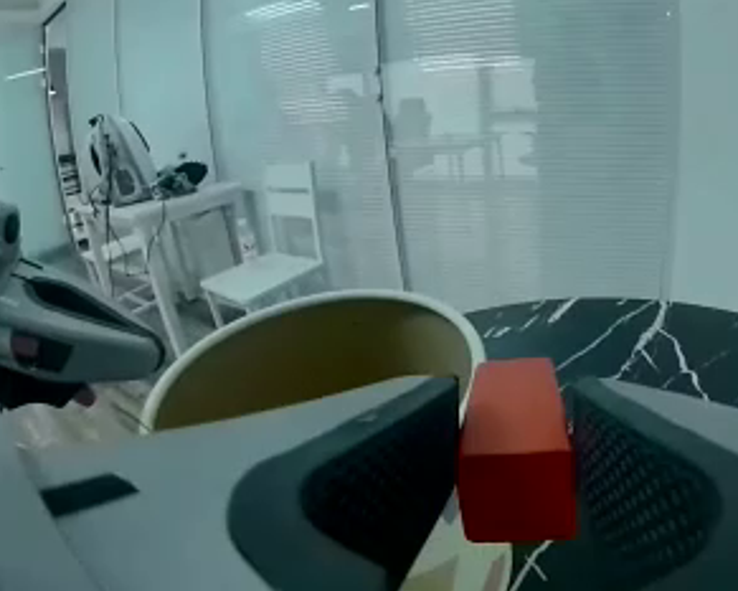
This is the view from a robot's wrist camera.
depth to the container at (x=310, y=353):
0.29 meters.
depth of the spot at pixel (x=336, y=41):
1.38 meters.
camera-to-spot at pixel (x=650, y=267) distance:
1.11 meters.
